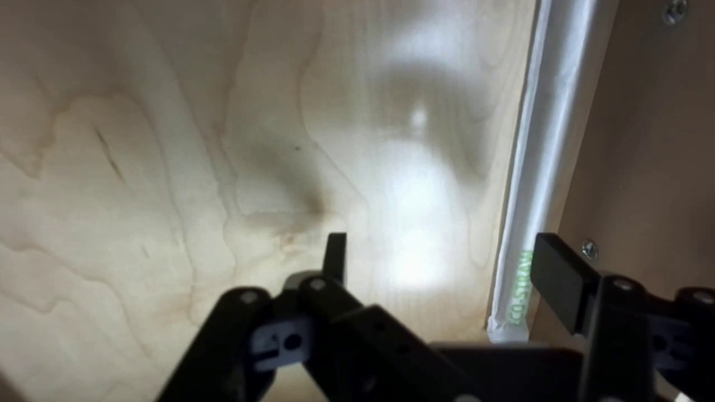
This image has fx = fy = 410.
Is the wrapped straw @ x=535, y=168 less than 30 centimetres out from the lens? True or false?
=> true
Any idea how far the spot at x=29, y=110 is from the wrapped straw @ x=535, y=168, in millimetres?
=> about 177 millimetres
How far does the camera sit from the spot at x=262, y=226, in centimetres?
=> about 16.5 centimetres
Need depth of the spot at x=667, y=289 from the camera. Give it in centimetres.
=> about 14.6 centimetres
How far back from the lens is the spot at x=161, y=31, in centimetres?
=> about 11.7 centimetres
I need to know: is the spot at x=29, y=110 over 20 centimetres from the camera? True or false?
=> false
